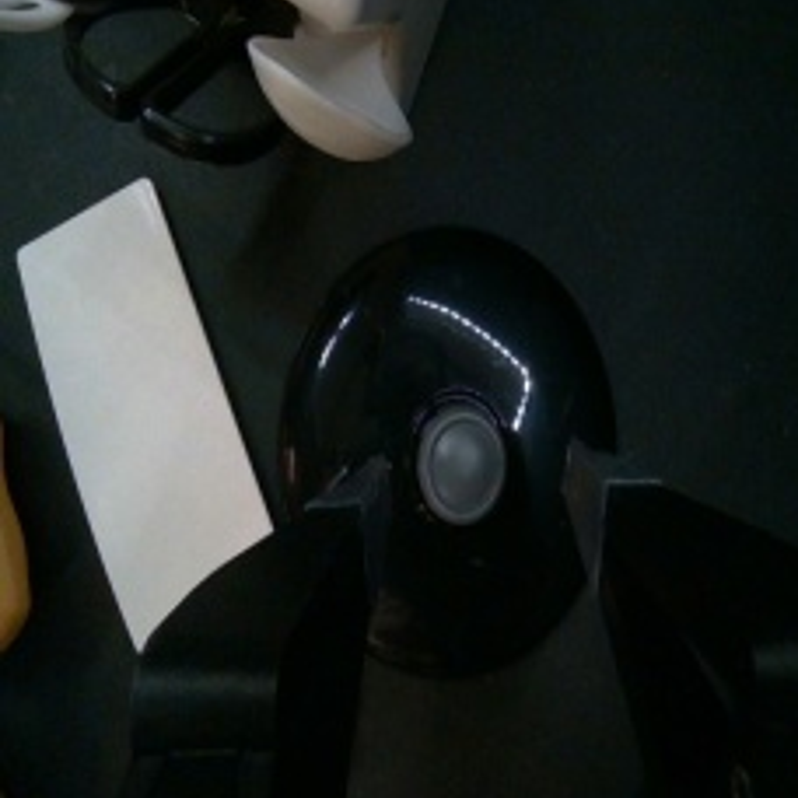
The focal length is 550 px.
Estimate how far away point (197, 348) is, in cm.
16.9
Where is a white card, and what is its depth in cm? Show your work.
Location: (162, 474)
Opposite edges: (64, 441), (223, 385)
Size in the image = √((223 - 64)² + (441 - 385)²) = 169 px
True size ≈ 5.0 cm
Depth = focal length · true size / size in the image = 550 · 5.0 / 169 = 16.3 cm
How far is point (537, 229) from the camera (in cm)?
17.9
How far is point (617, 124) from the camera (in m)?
0.18
